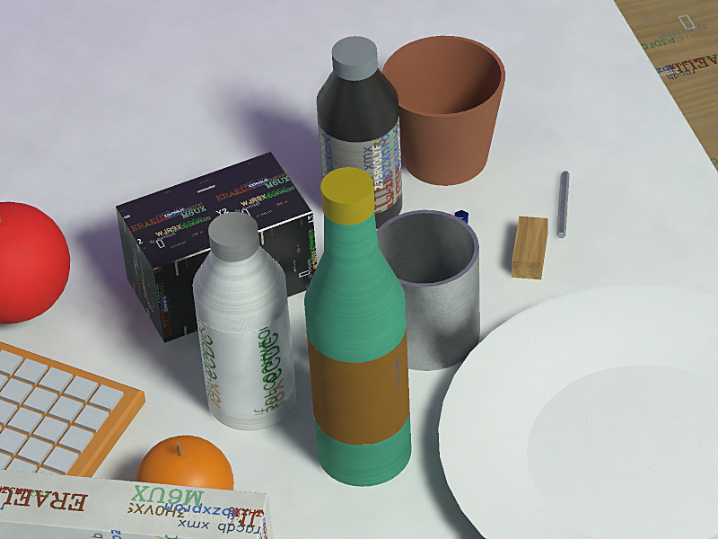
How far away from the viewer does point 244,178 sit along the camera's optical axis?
1607mm

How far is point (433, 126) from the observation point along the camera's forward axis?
1.642 meters

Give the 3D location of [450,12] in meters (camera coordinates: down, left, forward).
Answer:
(-0.195, -0.070, 1.830)

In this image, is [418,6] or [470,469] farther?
[418,6]

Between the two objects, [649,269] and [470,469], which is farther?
[649,269]

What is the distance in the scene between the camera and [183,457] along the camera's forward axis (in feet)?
4.781

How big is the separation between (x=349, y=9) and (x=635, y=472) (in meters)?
0.501

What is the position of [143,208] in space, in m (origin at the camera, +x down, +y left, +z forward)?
(-0.040, 0.143, 1.591)

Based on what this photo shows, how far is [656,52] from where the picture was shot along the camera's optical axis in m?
3.128

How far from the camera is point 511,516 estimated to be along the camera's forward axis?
1.469 metres

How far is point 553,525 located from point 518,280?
0.217 m

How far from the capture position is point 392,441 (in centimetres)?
148.7

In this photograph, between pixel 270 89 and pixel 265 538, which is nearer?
pixel 265 538

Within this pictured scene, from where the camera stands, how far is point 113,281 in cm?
164.4

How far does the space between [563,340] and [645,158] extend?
19.9 centimetres

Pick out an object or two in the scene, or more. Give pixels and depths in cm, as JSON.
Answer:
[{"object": "bottle", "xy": [357, 341], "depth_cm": 141.3}]

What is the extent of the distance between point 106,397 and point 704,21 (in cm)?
178.2

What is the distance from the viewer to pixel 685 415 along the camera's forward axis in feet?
5.025
